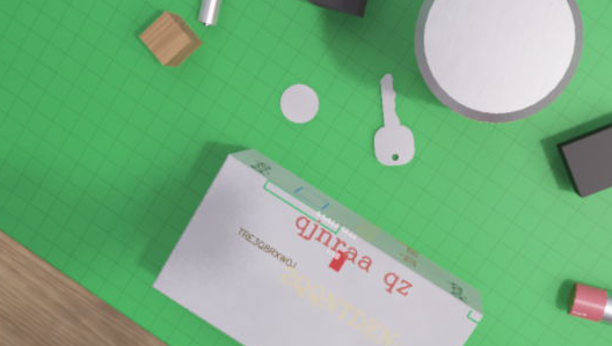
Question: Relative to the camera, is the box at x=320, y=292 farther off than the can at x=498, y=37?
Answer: Yes.

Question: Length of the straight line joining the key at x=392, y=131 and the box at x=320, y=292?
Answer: 9.9 centimetres.

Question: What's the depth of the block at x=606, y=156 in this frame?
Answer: 38.2 centimetres.

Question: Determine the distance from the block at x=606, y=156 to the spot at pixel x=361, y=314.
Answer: 15.1 centimetres.

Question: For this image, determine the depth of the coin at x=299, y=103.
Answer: 43.2 centimetres.

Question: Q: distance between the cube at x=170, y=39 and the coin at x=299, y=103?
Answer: 7.8 centimetres.

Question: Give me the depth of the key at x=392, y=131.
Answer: 42.2 centimetres.

